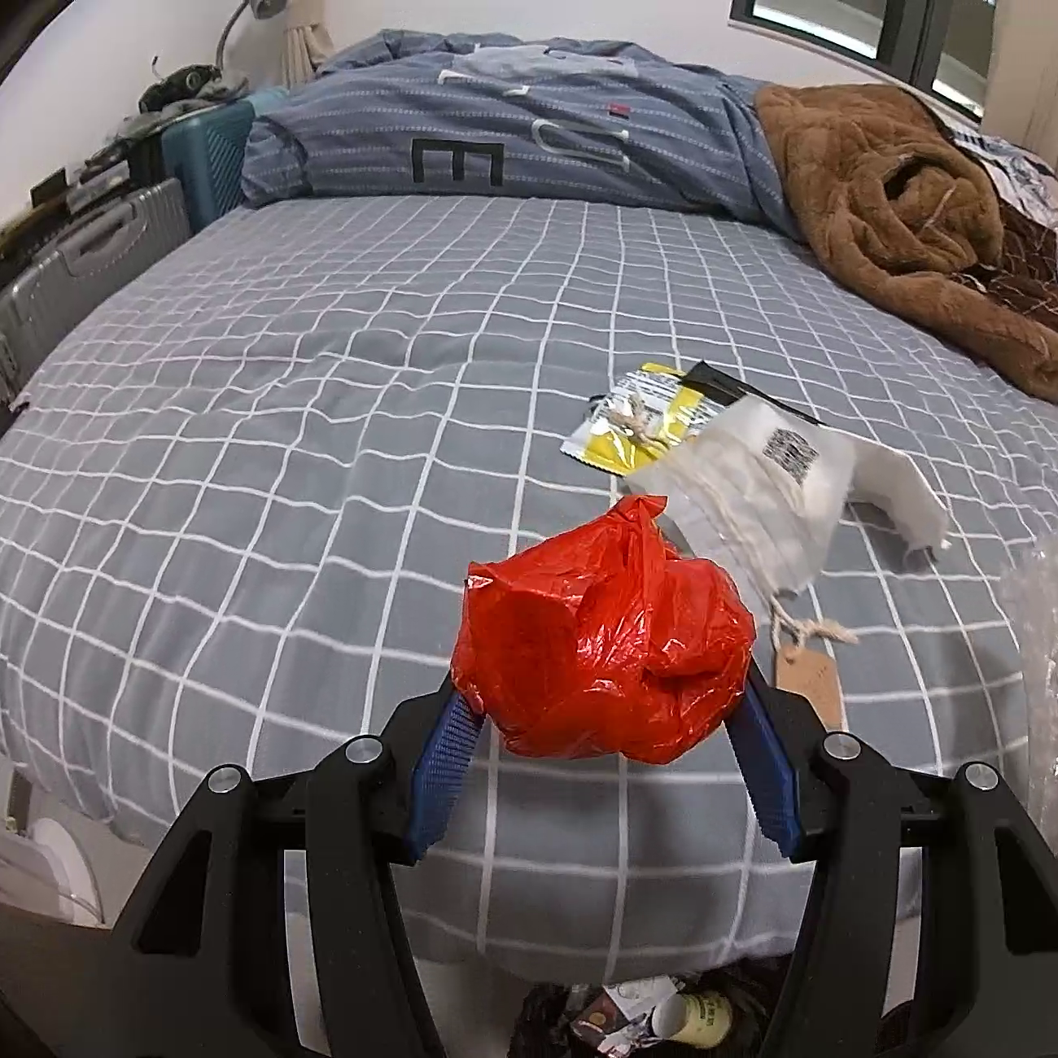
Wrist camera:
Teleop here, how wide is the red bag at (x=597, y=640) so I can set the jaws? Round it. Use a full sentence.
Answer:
From the image, the width of the red bag at (x=597, y=640) is estimated at 6 centimeters.
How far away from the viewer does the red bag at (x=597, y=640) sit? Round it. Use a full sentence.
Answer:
The distance from the camera to the red bag at (x=597, y=640) is 9 centimeters.
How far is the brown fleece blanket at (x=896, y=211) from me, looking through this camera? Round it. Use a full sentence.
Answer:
In this image, the depth of the brown fleece blanket at (x=896, y=211) is roughly 55 centimeters.
